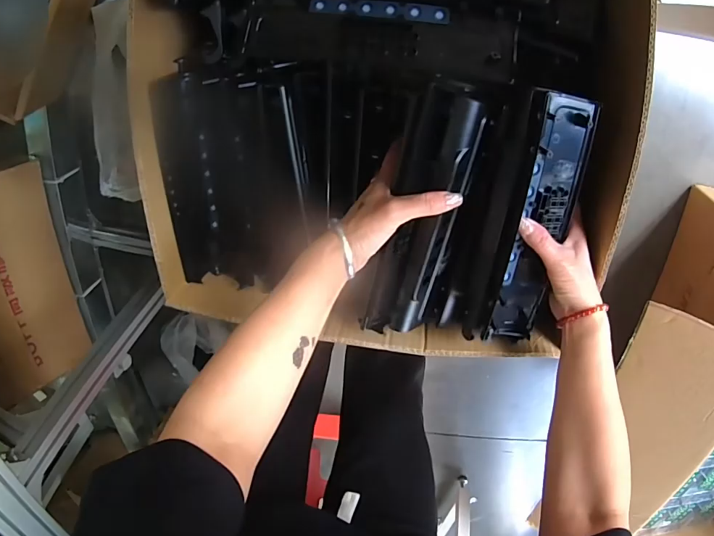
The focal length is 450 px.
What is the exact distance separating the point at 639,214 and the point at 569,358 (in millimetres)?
667

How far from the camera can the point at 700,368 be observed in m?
0.511

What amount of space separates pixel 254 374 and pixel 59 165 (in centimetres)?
82.3

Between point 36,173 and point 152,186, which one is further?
point 36,173

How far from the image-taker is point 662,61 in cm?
65.9

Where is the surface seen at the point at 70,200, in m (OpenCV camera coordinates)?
(-0.663, -0.141, 0.869)

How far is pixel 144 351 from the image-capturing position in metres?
1.208

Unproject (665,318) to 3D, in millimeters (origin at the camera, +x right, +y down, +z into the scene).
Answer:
(451, 84, 538)

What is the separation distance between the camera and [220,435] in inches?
11.27

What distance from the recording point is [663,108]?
70.8cm

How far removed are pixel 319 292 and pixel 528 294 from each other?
22.0 cm

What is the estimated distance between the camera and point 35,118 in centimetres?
74.7

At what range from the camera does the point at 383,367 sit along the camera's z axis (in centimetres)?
61.2

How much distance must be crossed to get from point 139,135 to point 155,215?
0.297 ft

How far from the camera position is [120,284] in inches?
47.70

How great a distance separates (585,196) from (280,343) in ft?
1.106

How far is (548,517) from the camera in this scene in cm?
32.5

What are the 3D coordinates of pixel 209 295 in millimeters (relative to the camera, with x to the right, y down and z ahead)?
(-174, 34, 508)

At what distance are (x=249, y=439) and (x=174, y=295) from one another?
0.777ft
